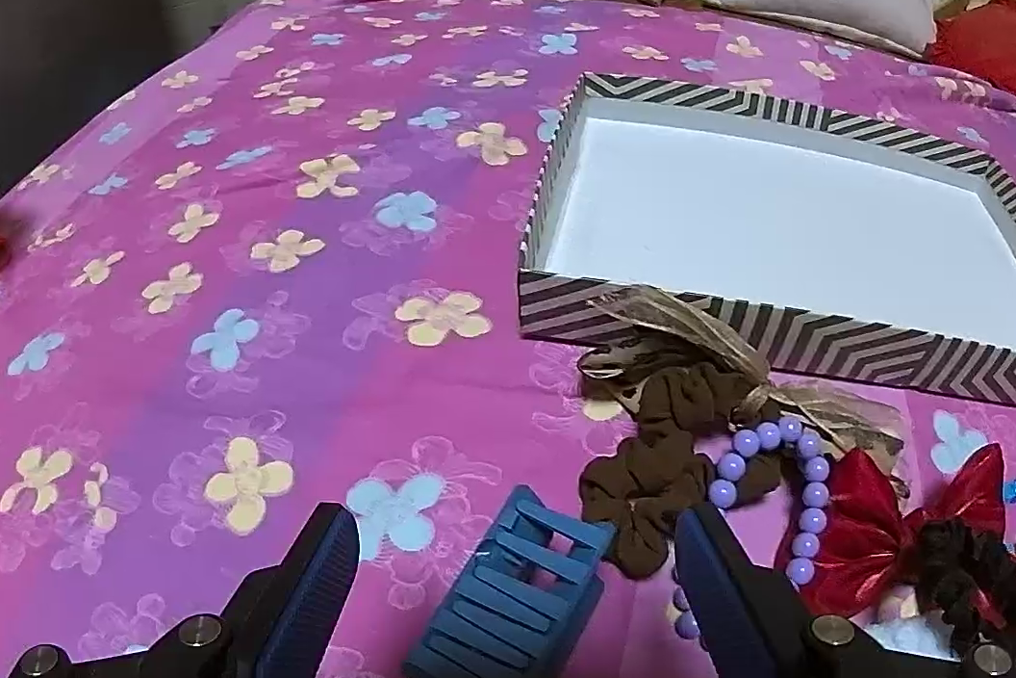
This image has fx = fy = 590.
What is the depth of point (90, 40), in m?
0.873
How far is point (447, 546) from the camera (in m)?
0.198
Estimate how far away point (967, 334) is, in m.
0.253
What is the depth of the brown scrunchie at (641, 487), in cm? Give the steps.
True span ≈ 3.2 cm
Edge pixels: (627, 438), (707, 489)
Span in pixels = √((707 − 627)² + (489 − 438)²) = 95 px
Depth = focal length × true span / span in pixels = 590 × 3.2 / 95 = 19.9 cm
